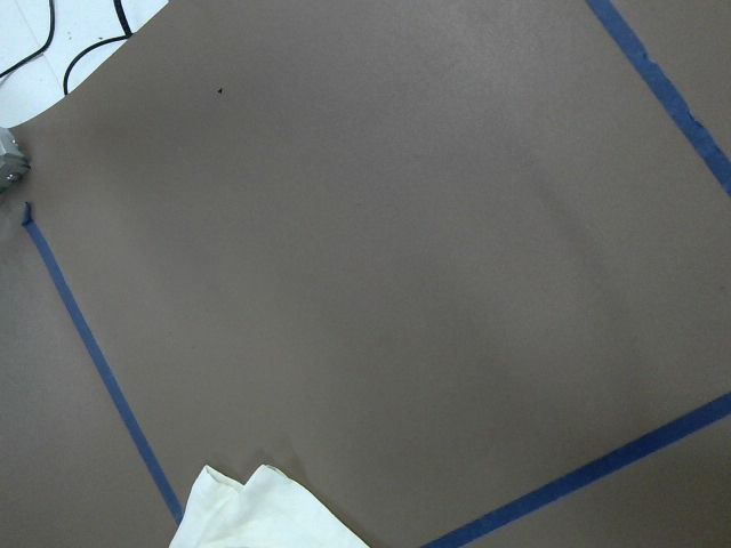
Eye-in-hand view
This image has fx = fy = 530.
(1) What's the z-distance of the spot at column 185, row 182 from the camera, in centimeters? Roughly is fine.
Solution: 37 cm
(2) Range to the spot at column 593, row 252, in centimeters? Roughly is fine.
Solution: 29 cm
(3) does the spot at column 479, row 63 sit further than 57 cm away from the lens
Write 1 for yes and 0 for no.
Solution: 0
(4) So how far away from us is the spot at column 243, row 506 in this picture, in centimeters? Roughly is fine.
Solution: 35 cm
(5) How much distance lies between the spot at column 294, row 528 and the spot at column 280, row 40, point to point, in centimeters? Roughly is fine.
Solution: 32 cm
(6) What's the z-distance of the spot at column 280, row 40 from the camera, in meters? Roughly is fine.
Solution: 0.35 m
